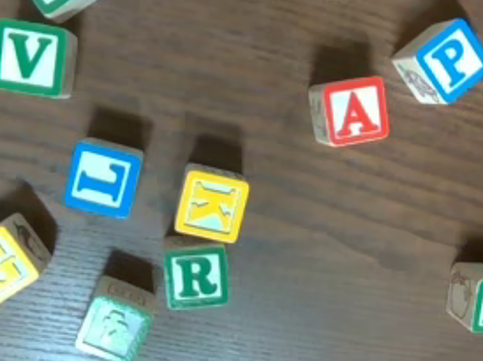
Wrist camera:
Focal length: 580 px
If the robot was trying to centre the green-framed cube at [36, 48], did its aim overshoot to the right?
yes

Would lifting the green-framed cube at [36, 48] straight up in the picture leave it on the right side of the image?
no

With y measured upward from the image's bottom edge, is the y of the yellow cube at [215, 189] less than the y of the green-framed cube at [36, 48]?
yes

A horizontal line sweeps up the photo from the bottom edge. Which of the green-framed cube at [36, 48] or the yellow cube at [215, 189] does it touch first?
the yellow cube

